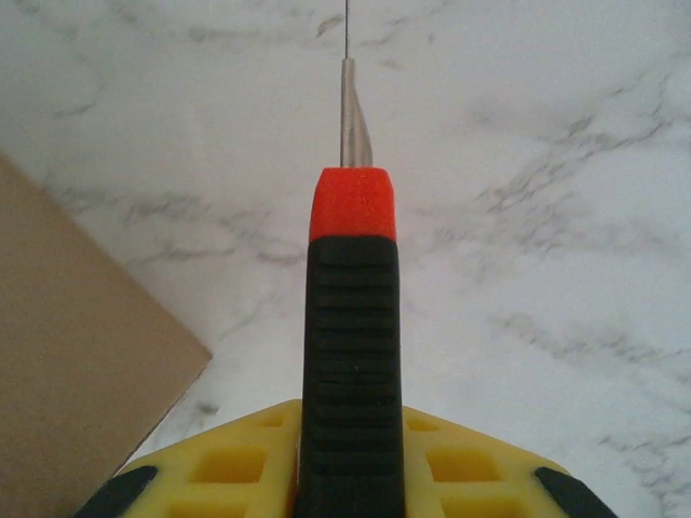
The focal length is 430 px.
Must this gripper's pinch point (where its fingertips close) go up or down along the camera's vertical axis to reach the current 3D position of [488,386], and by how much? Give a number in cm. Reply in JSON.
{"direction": "down", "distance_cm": 2.3}

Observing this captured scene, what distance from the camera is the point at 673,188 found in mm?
213

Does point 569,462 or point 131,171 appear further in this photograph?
point 569,462

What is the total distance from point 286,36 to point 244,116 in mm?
42

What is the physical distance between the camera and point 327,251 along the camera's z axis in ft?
0.201

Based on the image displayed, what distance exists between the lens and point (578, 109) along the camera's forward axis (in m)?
0.208

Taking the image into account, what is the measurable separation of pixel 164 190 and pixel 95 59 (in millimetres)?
64

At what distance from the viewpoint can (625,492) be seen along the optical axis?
0.209 metres

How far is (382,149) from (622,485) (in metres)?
0.203

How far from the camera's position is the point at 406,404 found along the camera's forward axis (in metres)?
0.197

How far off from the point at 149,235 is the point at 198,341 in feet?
0.168

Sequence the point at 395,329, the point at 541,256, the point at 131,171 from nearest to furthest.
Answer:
1. the point at 395,329
2. the point at 131,171
3. the point at 541,256

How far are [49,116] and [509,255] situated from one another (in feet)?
0.709

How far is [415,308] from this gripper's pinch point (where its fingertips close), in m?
0.111

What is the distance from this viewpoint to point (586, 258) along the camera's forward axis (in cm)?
20.8

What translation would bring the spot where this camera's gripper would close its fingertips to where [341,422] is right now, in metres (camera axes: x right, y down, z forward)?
(-0.001, -0.015, -0.036)

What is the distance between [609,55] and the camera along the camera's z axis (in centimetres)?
21.0

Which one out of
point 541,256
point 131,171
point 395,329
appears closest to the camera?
point 395,329

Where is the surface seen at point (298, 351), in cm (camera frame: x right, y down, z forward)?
(-2.1, 4.0, 19.2)

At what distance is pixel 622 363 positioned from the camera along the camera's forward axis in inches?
8.25

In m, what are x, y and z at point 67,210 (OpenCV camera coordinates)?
(-0.120, -0.022, 0.182)

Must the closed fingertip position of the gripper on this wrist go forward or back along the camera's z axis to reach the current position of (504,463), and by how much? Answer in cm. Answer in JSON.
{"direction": "back", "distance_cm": 2.8}

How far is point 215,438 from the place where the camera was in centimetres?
7.3

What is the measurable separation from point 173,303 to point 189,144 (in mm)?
71

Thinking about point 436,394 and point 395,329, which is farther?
point 436,394

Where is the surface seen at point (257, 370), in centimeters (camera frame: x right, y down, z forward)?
(-3.9, 4.9, 19.0)

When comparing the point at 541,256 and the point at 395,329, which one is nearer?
the point at 395,329
